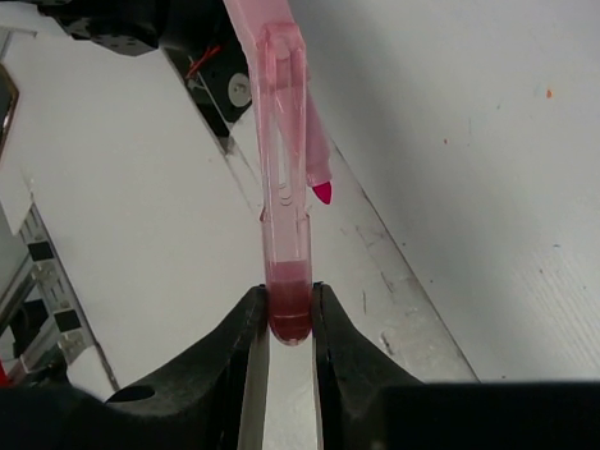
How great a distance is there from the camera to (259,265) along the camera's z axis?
469 mm

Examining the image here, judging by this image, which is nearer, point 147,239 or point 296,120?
point 296,120

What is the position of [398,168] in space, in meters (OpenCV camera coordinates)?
(0.071, -0.041, 0.362)

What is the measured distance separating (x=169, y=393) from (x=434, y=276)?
30.6 centimetres

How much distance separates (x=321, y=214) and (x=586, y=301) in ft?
0.65

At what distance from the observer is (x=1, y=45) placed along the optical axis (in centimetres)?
77.4

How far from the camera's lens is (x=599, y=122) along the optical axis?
0.28m

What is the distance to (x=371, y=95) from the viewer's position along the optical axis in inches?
14.52

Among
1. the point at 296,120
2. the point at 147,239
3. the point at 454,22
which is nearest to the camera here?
the point at 296,120

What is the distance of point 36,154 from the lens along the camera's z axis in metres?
0.74

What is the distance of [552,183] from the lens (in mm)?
298

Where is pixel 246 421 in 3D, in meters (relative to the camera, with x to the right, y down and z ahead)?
(-0.010, 0.035, 0.090)

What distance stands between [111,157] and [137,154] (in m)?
0.05

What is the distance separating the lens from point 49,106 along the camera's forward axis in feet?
2.28

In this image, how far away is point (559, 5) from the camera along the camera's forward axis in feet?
0.93

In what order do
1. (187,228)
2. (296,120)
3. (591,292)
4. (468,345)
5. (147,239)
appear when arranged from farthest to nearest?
(147,239)
(187,228)
(468,345)
(591,292)
(296,120)

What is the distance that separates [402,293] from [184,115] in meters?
0.29

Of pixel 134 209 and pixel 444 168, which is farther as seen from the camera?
pixel 134 209

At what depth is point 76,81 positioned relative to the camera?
25.21 inches

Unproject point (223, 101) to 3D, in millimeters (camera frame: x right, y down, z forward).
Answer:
(-70, -112, 463)

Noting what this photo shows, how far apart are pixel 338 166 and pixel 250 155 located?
99 mm

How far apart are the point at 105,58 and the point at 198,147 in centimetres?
19.3

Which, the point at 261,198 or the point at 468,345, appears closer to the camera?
the point at 468,345
